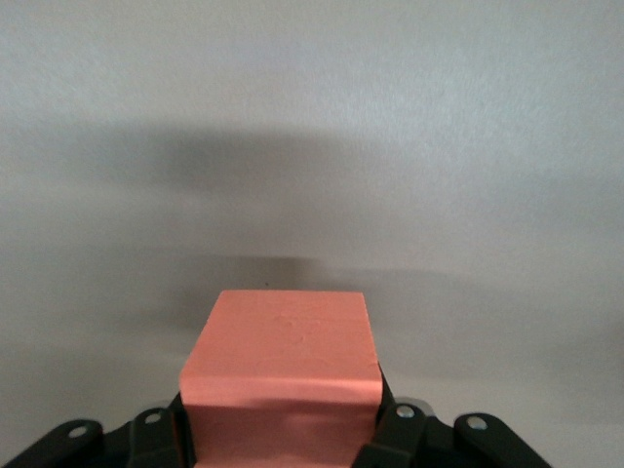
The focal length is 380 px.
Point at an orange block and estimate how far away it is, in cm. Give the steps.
Position in the image: (280, 379)
Endpoints: (180, 379), (380, 379)
Apparent span = 380 - 180 = 200 px
Physical span: about 6.1 cm
Distance = focal length * physical span / apparent span = 380 * 6.1 / 200 = 11.6 cm
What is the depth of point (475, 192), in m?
0.21
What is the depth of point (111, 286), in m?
0.24
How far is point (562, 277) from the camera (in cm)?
22.3
